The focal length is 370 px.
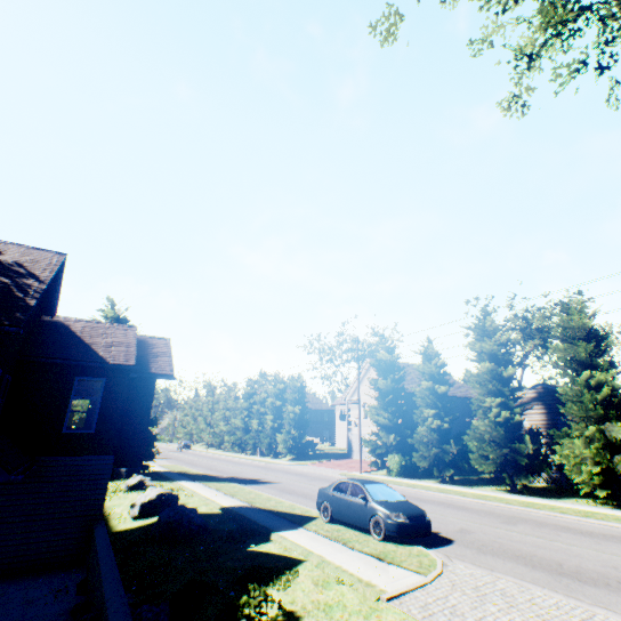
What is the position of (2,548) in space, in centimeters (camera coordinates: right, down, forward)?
(-997, 770, 1279)

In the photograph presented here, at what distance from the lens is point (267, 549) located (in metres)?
11.9

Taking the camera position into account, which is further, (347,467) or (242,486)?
(347,467)

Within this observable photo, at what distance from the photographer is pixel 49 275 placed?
1341 cm

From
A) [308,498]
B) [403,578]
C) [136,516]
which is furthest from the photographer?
[308,498]

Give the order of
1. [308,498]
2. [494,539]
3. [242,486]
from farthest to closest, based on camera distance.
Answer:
[242,486] → [308,498] → [494,539]

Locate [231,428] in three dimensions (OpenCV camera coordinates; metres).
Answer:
(-13.64, 20.40, 65.59)

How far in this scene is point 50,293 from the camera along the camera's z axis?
16495 millimetres

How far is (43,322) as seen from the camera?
53.9ft

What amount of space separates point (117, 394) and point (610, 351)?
3187 inches

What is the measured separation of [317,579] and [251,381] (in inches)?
2203

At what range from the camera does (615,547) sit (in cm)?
1182

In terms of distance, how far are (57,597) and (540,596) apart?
12635mm

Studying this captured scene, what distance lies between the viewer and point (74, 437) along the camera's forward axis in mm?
14404

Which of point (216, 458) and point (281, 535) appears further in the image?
point (216, 458)

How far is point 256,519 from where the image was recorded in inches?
602

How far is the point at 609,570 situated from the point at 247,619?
953 centimetres

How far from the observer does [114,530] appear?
18.0 metres

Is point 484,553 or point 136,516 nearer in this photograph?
point 484,553

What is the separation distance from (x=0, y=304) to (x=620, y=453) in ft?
84.8

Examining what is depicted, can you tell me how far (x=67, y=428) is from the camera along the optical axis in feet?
60.6

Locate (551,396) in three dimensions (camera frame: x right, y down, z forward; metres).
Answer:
(16.65, 5.89, 24.87)

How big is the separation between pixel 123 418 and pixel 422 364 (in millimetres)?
21882
